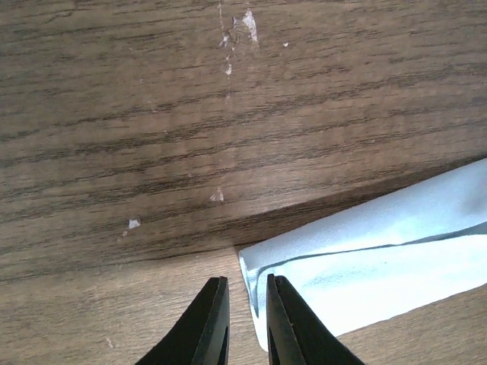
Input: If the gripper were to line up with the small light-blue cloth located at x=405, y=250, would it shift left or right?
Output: right
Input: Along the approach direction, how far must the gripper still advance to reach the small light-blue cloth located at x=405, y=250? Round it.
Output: 4 cm
